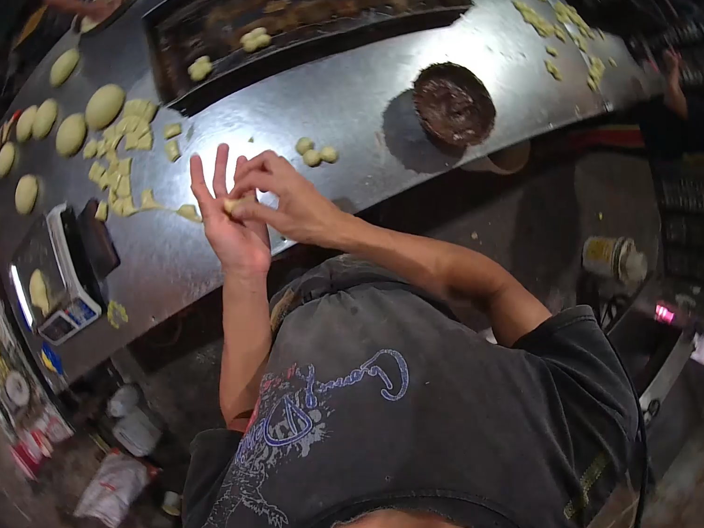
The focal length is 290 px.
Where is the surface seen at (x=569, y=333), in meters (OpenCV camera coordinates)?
(0.197, 0.062, 0.200)

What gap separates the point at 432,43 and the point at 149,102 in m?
0.73

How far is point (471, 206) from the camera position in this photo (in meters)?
1.44

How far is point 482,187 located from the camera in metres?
1.42

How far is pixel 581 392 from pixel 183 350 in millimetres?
1616

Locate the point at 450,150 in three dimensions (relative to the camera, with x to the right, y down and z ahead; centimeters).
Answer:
(22.7, -26.4, 60.3)

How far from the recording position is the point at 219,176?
1.134 ft

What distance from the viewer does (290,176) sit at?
1.031 ft

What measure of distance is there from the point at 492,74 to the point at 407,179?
1.385ft

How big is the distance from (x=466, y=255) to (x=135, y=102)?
0.83 meters

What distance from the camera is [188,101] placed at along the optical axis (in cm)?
56.0

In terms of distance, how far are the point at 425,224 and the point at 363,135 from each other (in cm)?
94.4

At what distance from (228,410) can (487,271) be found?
409 mm

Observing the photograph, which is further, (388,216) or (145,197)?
(388,216)

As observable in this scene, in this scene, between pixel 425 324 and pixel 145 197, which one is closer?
pixel 425 324

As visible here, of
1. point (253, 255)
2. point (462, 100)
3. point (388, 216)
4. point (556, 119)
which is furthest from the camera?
point (388, 216)

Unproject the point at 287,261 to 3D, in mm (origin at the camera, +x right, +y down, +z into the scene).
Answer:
(-243, -9, 1067)

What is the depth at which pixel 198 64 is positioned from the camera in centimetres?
47.4

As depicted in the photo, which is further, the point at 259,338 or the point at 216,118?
the point at 216,118

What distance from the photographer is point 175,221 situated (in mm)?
563

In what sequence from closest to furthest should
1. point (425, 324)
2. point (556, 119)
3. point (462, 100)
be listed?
point (425, 324)
point (462, 100)
point (556, 119)

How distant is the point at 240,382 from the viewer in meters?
0.35

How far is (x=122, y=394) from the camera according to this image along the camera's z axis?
1203 millimetres
